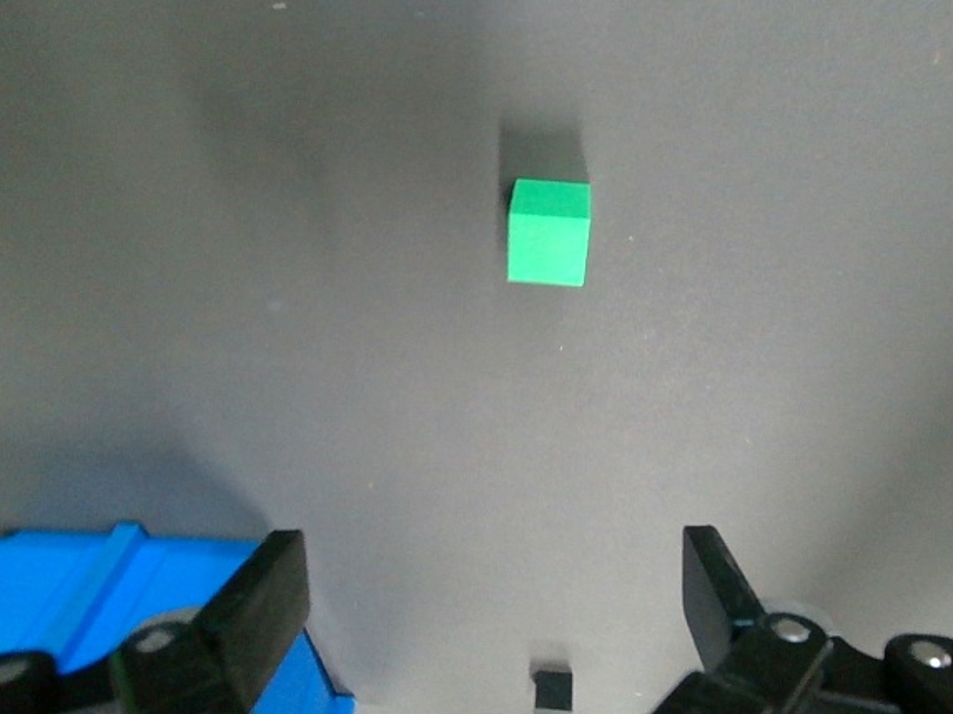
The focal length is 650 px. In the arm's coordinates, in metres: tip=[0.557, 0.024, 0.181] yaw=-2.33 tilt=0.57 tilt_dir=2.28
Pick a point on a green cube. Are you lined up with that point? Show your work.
Green cube: pixel (549, 210)
Where the gripper would land: (532, 256)
Offset right in the image ≈ 0.008 m
Offset up in the image ≈ 0.021 m
Image right, in the arm's axes = (cos(yaw), sin(yaw)) = (cos(-2.33), sin(-2.33)) = (-0.688, -0.725)
Image up, in the arm's axes = (-sin(yaw), cos(yaw)) = (0.725, -0.688)
Move = offset right × image right + offset up × image up = 0.008 × (-0.688, -0.725) + 0.021 × (0.725, -0.688) = (0.010, -0.020) m
Goal = tip + move = (0.557, 0.024) + (0.010, -0.020) = (0.567, 0.004) m
Length of the move = √(0.010² + (-0.020)²) = 0.022 m
Lined up (within 0.02 m)? 0.022 ≥ 0.02, so no
